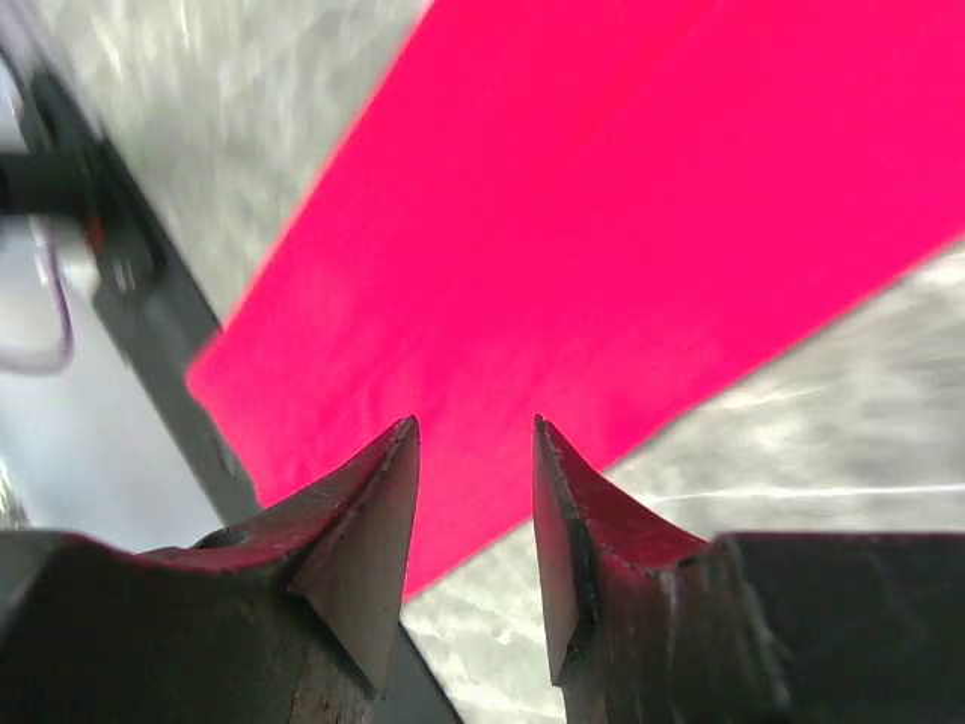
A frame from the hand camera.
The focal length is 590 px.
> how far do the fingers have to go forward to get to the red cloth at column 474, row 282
13.6 cm ahead.
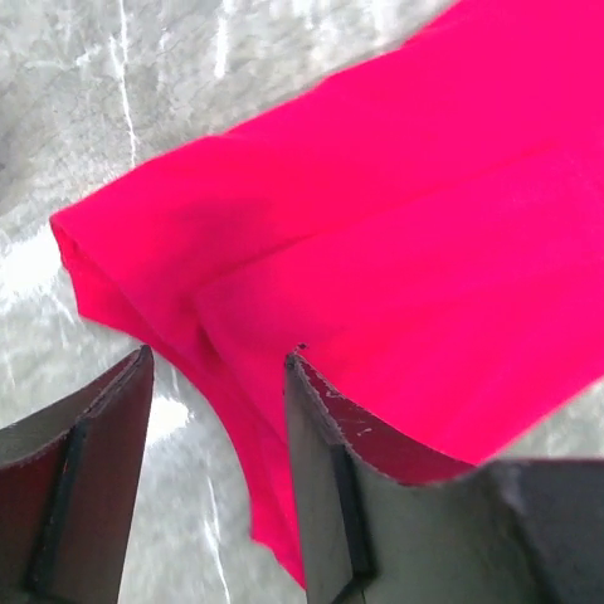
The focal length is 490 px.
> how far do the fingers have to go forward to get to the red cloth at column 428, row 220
9.9 cm ahead.
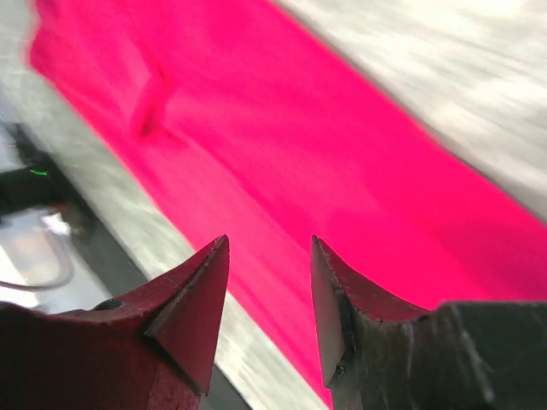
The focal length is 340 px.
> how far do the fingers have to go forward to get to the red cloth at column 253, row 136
10.0 cm ahead.
